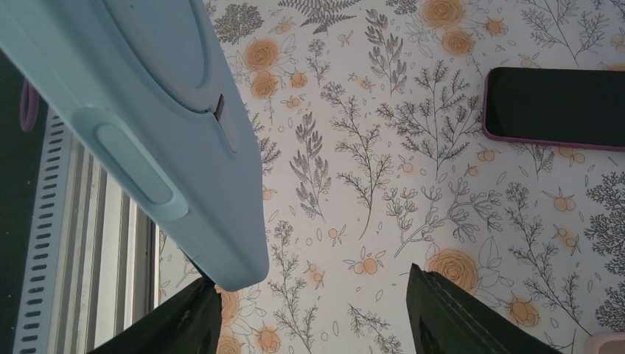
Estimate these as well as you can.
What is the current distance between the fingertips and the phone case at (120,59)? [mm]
77 mm

